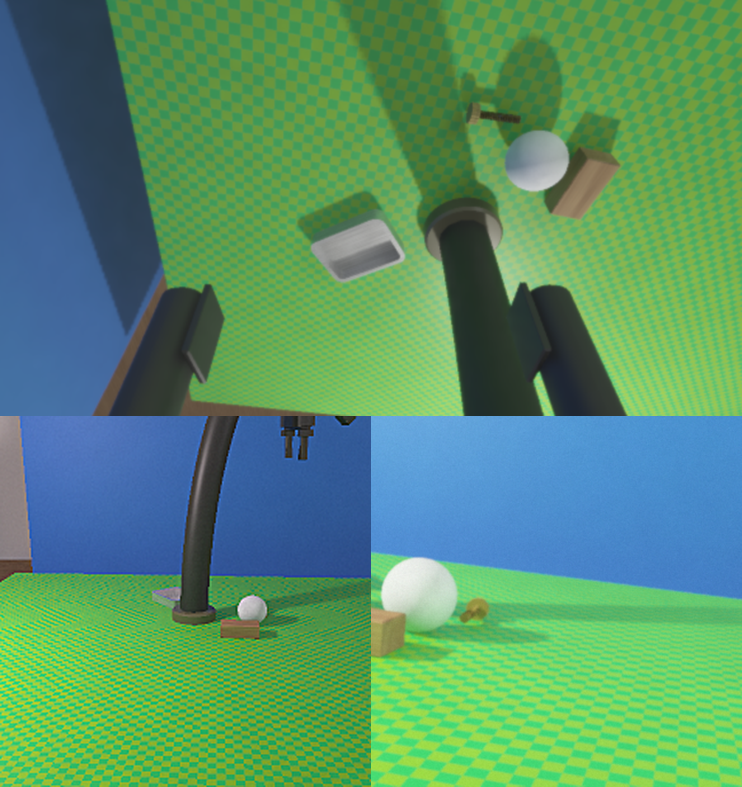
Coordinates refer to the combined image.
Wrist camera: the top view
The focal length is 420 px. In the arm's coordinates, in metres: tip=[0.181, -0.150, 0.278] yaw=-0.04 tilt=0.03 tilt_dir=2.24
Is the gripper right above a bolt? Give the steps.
Bolt: pixel (492, 116)
Going straight down, the gripper lands at: (370, 11)
Gap right in the image ≈ 0.114 m
Gap up in the image ≈ -0.083 m
Image right, in the arm's axes = (cos(yaw), sin(yaw)) = (cos(-0.04), sin(-0.04)) = (0.999, -0.040)
Image up, in the arm's axes = (-sin(yaw), cos(yaw)) = (0.040, 0.999)
Move = gap right × image right + gap up × image up = 0.114 × (0.999, -0.040) + (-0.083) × (0.040, 0.999) = (0.111, -0.087) m
Goal = tip + move = (0.181, -0.150) + (0.111, -0.087) = (0.292, -0.237) m
Distance to move = √(0.111² + (-0.087)²) = 0.141 m
Lined up (within 0.02 m)? 0.141 ≥ 0.02, so no
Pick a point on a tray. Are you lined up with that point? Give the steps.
Tray: pixel (358, 246)
Going straight down, the gripper lands at: (370, 11)
Gap right in the image ≈ -0.012 m
Gap up in the image ≈ -0.258 m
Image right, in the arm's axes = (cos(yaw), sin(yaw)) = (cos(-0.04), sin(-0.04)) = (0.999, -0.040)
Image up, in the arm's axes = (-sin(yaw), cos(yaw)) = (0.040, 0.999)
Move = gap right × image right + gap up × image up = -0.012 × (0.999, -0.040) + (-0.258) × (0.040, 0.999) = (-0.022, -0.257) m
Goal = tip + move = (0.181, -0.150) + (-0.022, -0.257) = (0.159, -0.407) m
Distance to move = √((-0.022)² + (-0.257)²) = 0.258 m
Lined up (within 0.02 m)? 0.258 ≥ 0.02, so no
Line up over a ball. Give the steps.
Ball: pixel (536, 160)
Going straight down, the gripper lands at: (370, 11)
Gap right in the image ≈ 0.151 m
Gap up in the image ≈ -0.108 m
Image right, in the arm's axes = (cos(yaw), sin(yaw)) = (cos(-0.04), sin(-0.04)) = (0.999, -0.040)
Image up, in the arm's axes = (-sin(yaw), cos(yaw)) = (0.040, 0.999)
Move = gap right × image right + gap up × image up = 0.151 × (0.999, -0.040) + (-0.108) × (0.040, 0.999) = (0.147, -0.114) m
Goal = tip + move = (0.181, -0.150) + (0.147, -0.114) = (0.328, -0.264) m
Distance to move = √(0.147² + (-0.114)²) = 0.186 m
Lined up already (within 0.02 m)? 0.186 ≥ 0.02, so no
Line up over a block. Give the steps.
Block: pixel (581, 182)
Going straight down, the gripper lands at: (370, 11)
Gap right in the image ≈ 0.215 m
Gap up in the image ≈ -0.150 m
Image right, in the arm's axes = (cos(yaw), sin(yaw)) = (cos(-0.04), sin(-0.04)) = (0.999, -0.040)
Image up, in the arm's axes = (-sin(yaw), cos(yaw)) = (0.040, 0.999)
Move = gap right × image right + gap up × image up = 0.215 × (0.999, -0.040) + (-0.150) × (0.040, 0.999) = (0.209, -0.158) m
Goal = tip + move = (0.181, -0.150) + (0.209, -0.158) = (0.390, -0.308) m
Distance to move = √(0.209² + (-0.158)²) = 0.262 m
Lined up already (within 0.02 m)? 0.262 ≥ 0.02, so no
